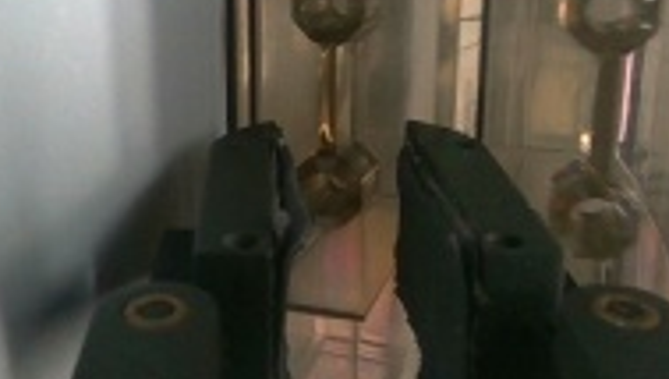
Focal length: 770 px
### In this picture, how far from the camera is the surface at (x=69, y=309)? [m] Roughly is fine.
0.08

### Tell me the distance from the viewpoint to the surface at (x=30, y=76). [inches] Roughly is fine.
3

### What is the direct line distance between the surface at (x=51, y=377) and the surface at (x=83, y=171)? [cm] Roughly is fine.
2

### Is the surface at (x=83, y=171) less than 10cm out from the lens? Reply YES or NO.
YES

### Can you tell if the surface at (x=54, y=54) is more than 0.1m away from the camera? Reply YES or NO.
NO

